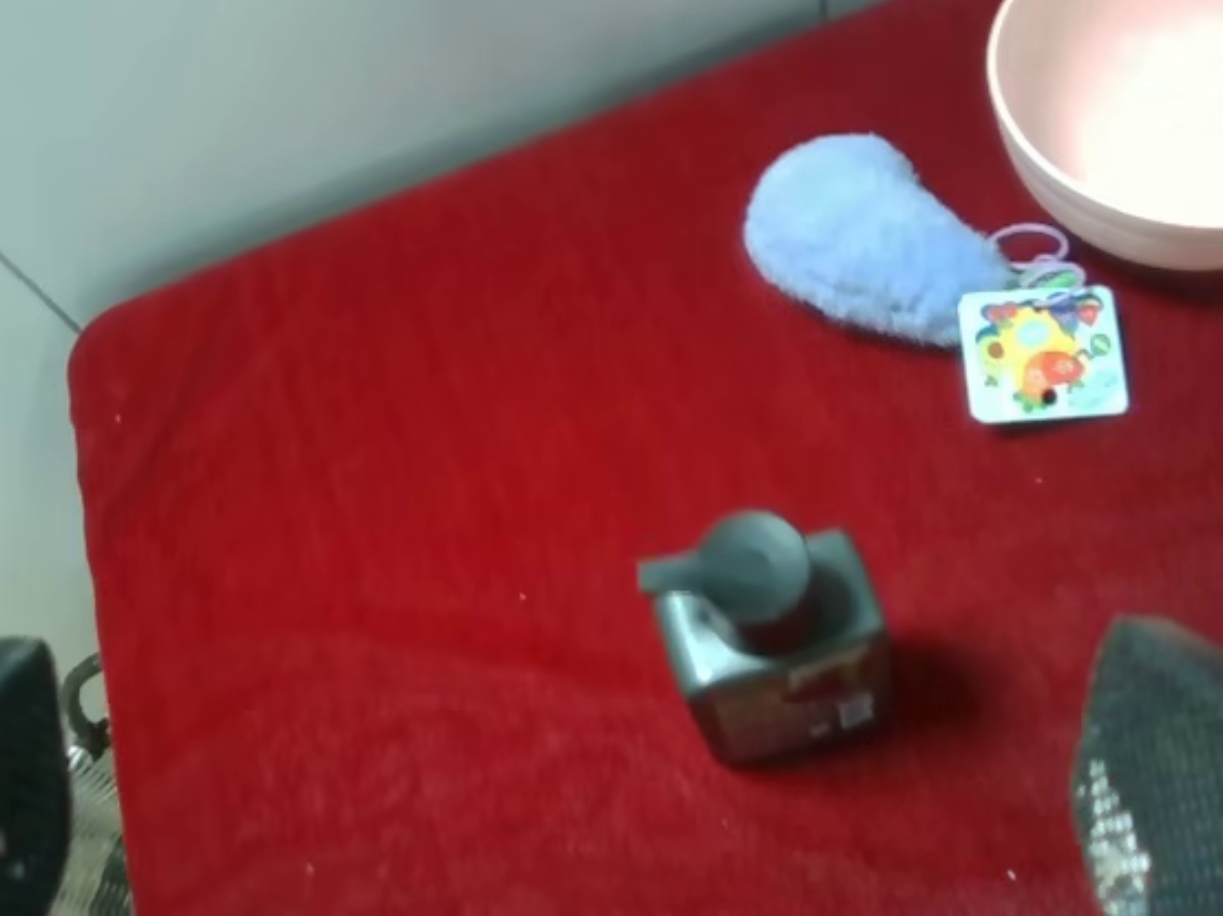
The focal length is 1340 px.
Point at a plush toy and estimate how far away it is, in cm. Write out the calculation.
Position in the image: (848, 231)
Opposite edges: (777, 160), (959, 338)
Size in pixels = sqrt((959 - 777)^2 + (338 - 160)^2) = 255 px
Physical size ≈ 9.6 cm
Distance = focal length * physical size / size in pixels = 1340 * 9.6 / 255 = 50.4 cm
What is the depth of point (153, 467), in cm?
57.6
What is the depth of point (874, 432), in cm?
51.2
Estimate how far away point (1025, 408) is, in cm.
49.0
